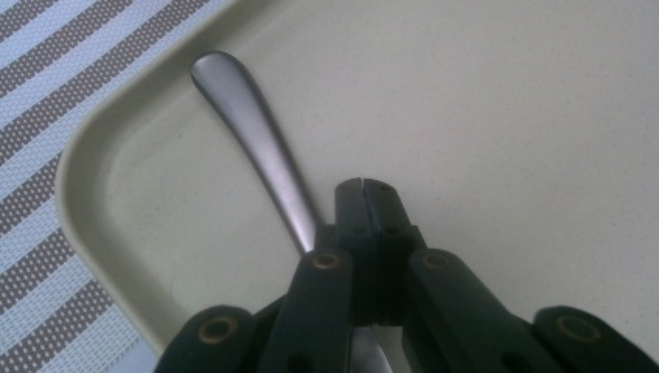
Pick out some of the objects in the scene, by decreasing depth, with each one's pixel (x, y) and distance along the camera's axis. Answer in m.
1. beige plastic tray: [521, 140], 0.122 m
2. silver metal spoon: [221, 78], 0.121 m

